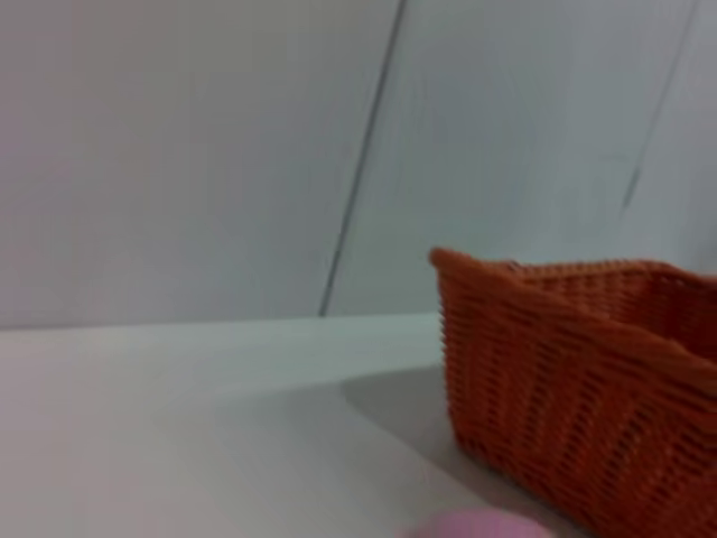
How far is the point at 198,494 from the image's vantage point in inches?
13.26

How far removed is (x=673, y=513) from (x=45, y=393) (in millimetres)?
337

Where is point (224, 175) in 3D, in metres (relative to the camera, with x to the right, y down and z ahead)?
(-0.089, -0.068, 0.483)

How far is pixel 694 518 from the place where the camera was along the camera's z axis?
0.332m

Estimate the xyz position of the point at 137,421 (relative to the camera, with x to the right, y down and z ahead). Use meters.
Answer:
(-0.119, 0.084, 0.382)

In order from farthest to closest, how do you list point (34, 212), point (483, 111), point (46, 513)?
point (483, 111), point (34, 212), point (46, 513)

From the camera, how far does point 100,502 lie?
0.314m

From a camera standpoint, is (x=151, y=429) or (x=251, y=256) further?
(x=251, y=256)

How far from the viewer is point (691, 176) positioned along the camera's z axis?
2.693ft

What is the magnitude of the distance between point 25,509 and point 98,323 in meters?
0.190

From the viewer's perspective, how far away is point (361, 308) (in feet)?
2.013

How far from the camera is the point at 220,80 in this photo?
1.488ft

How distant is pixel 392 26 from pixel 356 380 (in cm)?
26.4

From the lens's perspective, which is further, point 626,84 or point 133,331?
point 626,84

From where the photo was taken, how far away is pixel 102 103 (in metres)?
0.417

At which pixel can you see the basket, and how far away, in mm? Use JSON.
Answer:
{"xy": [583, 391], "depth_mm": 357}

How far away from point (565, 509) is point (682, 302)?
0.850 feet

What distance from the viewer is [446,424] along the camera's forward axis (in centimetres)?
47.7

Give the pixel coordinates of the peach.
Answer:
(476, 525)
